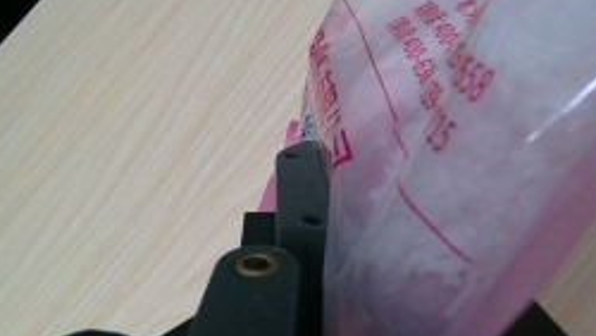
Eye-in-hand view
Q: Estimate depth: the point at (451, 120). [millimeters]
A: 61 millimeters.
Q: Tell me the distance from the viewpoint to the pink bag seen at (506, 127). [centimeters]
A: 5.5 centimeters.
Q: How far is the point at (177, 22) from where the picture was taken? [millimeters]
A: 331 millimeters.
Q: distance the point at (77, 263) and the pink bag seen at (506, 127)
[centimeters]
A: 25.8 centimeters.
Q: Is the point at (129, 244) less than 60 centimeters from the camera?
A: Yes.
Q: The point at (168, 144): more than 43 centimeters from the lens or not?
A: No.
